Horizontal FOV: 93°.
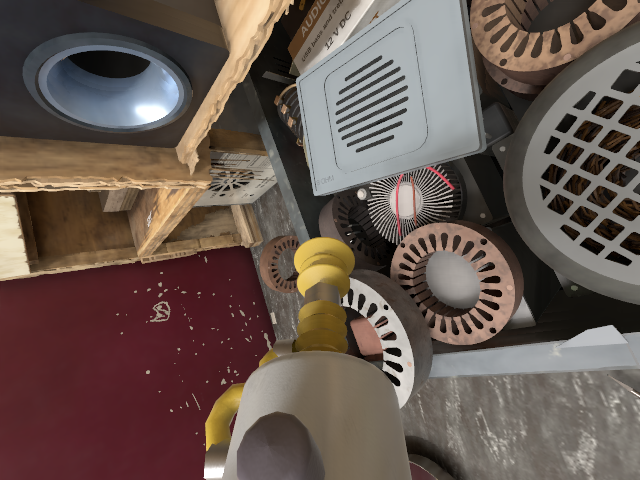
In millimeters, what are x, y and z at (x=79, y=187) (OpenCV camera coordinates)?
(-214, -47, 270)

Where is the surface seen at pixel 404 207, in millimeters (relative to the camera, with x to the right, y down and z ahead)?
(83, -32, 298)

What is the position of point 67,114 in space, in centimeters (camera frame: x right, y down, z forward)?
(-19.2, -9.5, 23.0)

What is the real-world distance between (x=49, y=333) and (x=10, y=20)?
48.9 cm

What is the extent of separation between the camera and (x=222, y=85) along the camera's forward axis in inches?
9.43

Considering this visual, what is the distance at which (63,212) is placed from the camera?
50.4 centimetres

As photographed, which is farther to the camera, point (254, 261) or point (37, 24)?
point (254, 261)

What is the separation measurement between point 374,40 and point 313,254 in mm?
200

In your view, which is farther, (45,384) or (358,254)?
(45,384)

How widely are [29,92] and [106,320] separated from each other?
0.440 metres

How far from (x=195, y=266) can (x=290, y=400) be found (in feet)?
2.136

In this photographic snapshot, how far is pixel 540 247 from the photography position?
19.5 centimetres

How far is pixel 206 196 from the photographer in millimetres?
594

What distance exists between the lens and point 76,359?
488mm

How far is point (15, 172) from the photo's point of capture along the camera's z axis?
9.20 inches

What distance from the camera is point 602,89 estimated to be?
0.527 feet

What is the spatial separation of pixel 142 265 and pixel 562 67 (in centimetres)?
65.9

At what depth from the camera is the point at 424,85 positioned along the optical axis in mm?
210

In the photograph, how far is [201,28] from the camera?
0.210m

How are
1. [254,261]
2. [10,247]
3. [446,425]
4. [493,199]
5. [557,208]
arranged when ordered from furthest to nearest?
1. [254,261]
2. [446,425]
3. [10,247]
4. [493,199]
5. [557,208]

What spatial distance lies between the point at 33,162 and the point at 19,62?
0.089 m

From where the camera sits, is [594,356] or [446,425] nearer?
[594,356]

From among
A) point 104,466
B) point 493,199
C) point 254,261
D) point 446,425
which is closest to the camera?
point 493,199
